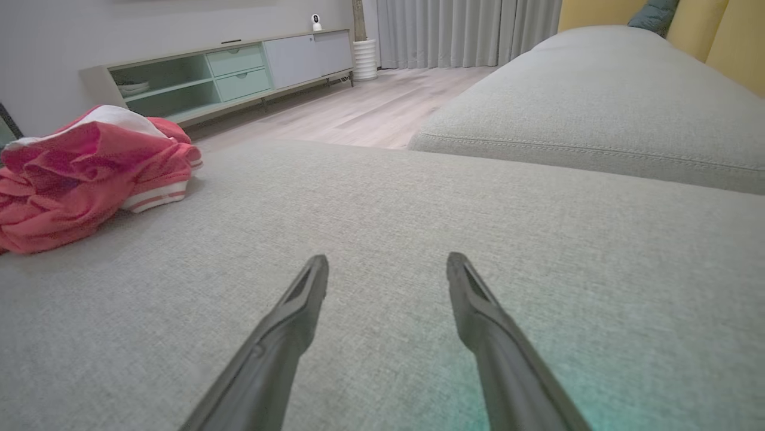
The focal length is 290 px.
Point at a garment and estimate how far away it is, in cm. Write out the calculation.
Location: (115, 162)
Edges: (70, 124), (106, 219)
Size in pixels = √((106 - 70)² + (219 - 124)²) = 102 px
Physical size ≈ 7.5 cm
Distance from the camera = focal length × physical size / size in pixels = 290 × 7.5 / 102 = 21.3 cm
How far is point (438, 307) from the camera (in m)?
0.125
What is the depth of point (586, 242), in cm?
14.8
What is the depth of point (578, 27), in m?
1.905
